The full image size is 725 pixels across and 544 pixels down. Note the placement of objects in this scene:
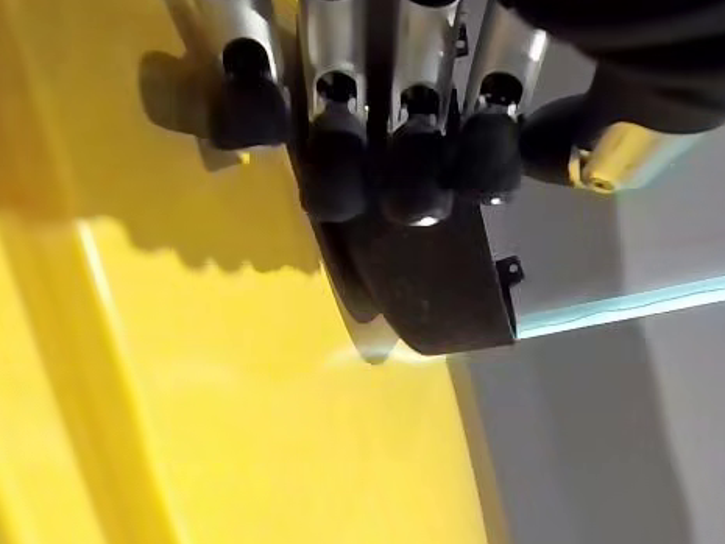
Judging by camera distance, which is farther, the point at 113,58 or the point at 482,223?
the point at 482,223

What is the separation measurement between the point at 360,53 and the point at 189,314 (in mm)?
59

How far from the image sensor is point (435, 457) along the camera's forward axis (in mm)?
242

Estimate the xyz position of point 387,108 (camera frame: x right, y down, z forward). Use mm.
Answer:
(6, -36, 107)

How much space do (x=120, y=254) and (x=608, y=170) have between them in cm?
8.6

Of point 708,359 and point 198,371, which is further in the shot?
point 708,359

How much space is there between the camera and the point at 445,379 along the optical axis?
0.297 meters

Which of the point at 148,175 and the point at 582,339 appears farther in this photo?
the point at 582,339

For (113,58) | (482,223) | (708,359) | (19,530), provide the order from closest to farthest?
(19,530) → (113,58) → (482,223) → (708,359)

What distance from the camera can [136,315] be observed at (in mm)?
79

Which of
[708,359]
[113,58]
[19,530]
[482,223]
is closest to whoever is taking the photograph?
[19,530]

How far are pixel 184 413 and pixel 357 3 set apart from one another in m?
0.077

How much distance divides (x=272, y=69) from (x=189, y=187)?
2.9cm

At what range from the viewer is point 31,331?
7.2 cm

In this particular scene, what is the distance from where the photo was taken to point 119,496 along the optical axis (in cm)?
7.5

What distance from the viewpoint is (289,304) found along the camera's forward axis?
0.130 m

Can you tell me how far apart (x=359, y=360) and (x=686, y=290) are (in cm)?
76.1

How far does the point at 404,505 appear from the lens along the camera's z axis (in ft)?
0.603

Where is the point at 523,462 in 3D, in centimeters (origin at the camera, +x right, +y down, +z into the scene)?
(27.0, 31.9, 81.5)

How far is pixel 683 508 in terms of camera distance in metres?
0.761

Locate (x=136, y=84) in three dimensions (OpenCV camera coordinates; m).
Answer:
(-0.041, -0.034, 0.091)

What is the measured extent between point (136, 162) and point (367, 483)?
0.117m

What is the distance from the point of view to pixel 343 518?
139mm
